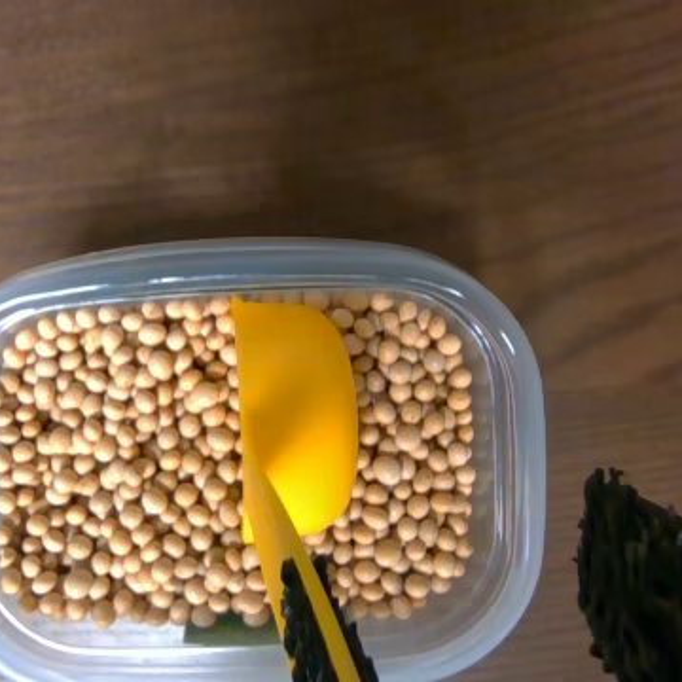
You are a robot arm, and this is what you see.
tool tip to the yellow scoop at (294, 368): 6.3 centimetres
